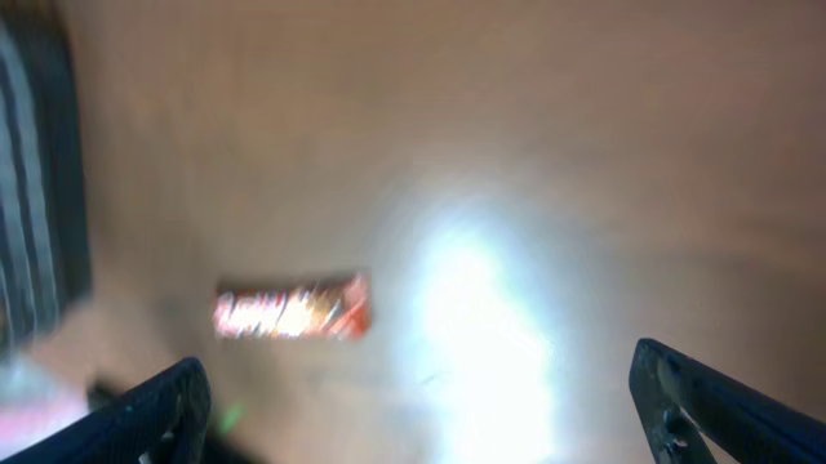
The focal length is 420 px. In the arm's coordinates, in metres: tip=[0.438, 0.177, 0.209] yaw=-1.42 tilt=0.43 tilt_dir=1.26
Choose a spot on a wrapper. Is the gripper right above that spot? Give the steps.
Wrapper: at (316, 308)
Going straight down, the gripper lands at: (531, 212)
Error right in the picture ≈ -0.184 m
Error up in the picture ≈ -0.106 m
Picture right, in the arm's axes = (cos(yaw), sin(yaw)) = (cos(-1.42), sin(-1.42)) = (0.150, -0.989)
Picture up, in the arm's axes = (-sin(yaw), cos(yaw)) = (0.989, 0.150)
Move = error right × picture right + error up × picture up = -0.184 × (0.150, -0.989) + (-0.106) × (0.989, 0.150) = (-0.132, 0.166) m
Target = tip + move = (0.438, 0.177) + (-0.132, 0.166) = (0.306, 0.343) m
Length of the move = √((-0.132)² + 0.166²) = 0.212 m
Lined up (within 0.02 m)? 0.212 ≥ 0.02, so no
